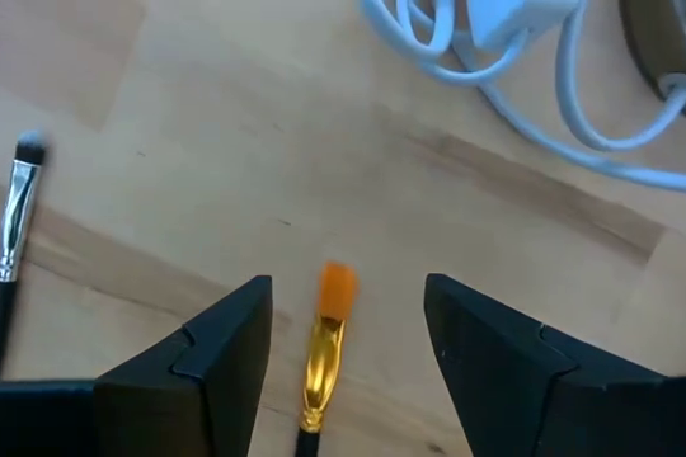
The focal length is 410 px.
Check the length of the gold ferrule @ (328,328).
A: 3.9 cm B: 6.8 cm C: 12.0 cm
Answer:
A
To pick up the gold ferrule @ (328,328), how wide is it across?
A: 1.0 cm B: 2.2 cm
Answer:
A
